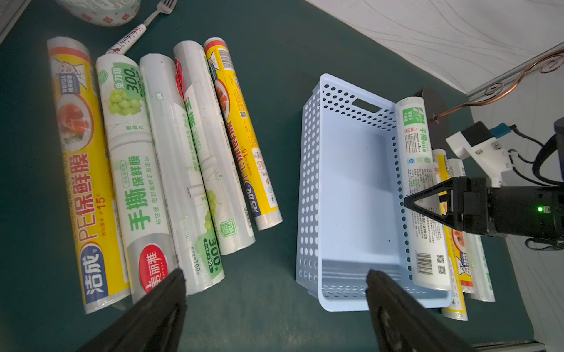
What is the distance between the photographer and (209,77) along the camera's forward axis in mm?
301

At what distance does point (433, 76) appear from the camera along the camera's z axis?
0.662 meters

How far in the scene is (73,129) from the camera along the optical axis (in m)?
0.221

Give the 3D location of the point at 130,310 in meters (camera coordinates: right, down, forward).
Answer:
(-0.052, 0.045, 0.068)

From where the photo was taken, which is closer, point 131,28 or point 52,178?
point 52,178

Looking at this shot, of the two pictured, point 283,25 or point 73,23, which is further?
point 283,25

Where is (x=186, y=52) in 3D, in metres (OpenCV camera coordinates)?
(-0.139, -0.168, 0.294)

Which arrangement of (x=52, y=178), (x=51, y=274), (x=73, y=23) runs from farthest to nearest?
(x=73, y=23)
(x=52, y=178)
(x=51, y=274)

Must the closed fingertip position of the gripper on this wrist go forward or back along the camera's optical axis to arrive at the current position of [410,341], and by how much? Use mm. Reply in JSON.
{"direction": "back", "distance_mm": 28}

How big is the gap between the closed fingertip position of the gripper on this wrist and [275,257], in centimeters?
22.7

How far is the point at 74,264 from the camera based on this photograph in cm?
22.1

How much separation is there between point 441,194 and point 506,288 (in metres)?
0.470

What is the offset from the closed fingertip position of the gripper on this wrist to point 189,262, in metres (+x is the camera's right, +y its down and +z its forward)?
(-0.103, 0.045, 0.129)

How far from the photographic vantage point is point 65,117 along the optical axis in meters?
0.222

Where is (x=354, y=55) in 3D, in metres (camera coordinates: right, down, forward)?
(0.197, -0.290, 0.522)

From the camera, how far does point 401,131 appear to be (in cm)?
37.3

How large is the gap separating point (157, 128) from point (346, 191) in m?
0.332

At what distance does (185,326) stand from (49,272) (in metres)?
0.157

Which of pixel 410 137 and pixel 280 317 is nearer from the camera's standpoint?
pixel 280 317

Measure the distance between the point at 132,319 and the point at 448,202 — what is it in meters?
0.341

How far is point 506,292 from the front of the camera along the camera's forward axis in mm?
504

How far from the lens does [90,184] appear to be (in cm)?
21.4

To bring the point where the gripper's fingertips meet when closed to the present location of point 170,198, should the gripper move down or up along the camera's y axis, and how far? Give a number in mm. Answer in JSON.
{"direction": "up", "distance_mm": 21}

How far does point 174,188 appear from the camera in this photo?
24.0 centimetres

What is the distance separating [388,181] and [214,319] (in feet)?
1.355

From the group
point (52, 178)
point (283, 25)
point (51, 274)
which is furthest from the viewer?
point (283, 25)

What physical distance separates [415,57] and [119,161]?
80.8cm
